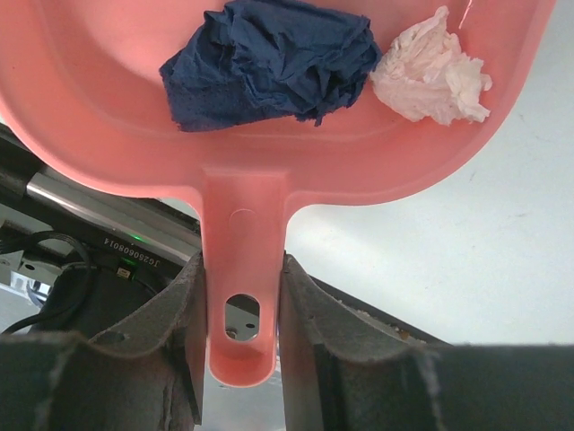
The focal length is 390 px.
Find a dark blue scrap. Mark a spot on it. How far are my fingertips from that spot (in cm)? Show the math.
Where the fingertips would meet: at (244, 259), depth ≈ 14.9 cm
Dark blue scrap: at (269, 58), depth ≈ 10.5 cm
Ahead = object depth − fingertip depth = 10.5 − 14.9 = -4.4 cm
Right of the fingertips ≈ 0.7 cm
Down from the fingertips ≈ -6.0 cm
Distance = √(ahead² + right² + down²) = √((-4.4)² + 0.7² + (-6.0)²) = 7.5 cm
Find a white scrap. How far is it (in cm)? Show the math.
Position in the image: (431, 75)
Edges: (400, 34), (456, 118)
Size in the image = √((456 − 400)² + (118 − 34)²) = 101 px
Actual size ≈ 2.9 cm
Distance = focal length × actual size ÷ size in the image = 390 × 2.9 ÷ 101 = 11.2 cm
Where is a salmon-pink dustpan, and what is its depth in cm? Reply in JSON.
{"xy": [90, 100], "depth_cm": 12.5}
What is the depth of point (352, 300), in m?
0.246
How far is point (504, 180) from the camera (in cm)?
16.1
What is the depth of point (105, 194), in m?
0.209
